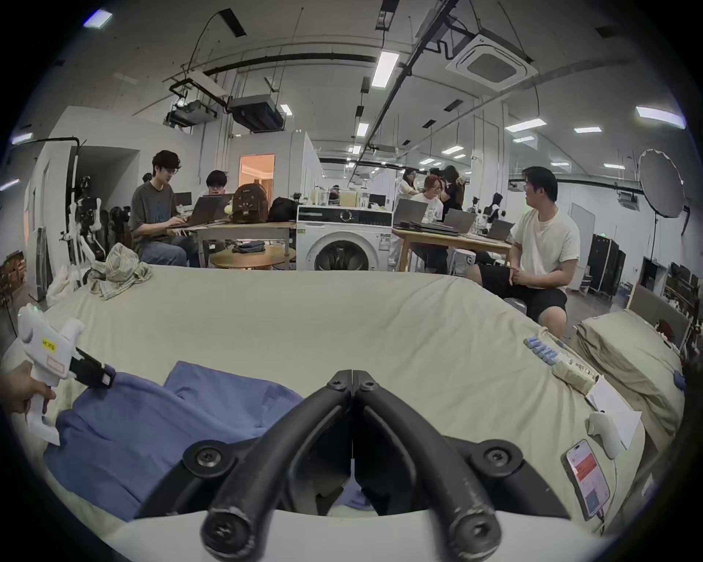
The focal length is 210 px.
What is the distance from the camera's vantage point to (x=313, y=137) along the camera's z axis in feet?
20.978

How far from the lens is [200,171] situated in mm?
4225

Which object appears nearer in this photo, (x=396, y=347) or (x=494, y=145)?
(x=396, y=347)

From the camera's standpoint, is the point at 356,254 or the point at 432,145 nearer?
the point at 356,254

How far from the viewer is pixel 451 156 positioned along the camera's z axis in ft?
20.675

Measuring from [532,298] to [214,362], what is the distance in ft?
4.656

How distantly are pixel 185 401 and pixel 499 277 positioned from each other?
1.534 meters

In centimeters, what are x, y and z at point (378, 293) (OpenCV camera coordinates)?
(9.2, 4.3, 69.3)

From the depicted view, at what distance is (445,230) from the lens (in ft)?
4.215

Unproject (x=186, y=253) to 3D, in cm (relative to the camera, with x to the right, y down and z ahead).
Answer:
(-134.0, -23.0, 134.5)

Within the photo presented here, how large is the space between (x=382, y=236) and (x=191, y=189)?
592.5cm

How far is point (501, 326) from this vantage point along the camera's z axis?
518 mm

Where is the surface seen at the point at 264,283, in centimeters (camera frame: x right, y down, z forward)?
(-31.5, 0.9, 71.5)

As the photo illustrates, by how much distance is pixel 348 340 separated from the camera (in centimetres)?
43.9

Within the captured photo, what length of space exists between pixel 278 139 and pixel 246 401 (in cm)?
658.7

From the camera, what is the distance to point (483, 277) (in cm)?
118.3

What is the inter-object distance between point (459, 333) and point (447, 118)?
28.687 ft

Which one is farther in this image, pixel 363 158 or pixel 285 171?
pixel 363 158

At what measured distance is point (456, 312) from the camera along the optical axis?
0.590 meters

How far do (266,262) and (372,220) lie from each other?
82.9 cm

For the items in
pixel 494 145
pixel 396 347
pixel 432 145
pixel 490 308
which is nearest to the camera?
pixel 396 347

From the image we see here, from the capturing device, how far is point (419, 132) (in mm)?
6704

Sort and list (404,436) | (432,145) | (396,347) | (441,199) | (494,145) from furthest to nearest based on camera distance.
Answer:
1. (432,145)
2. (494,145)
3. (441,199)
4. (396,347)
5. (404,436)
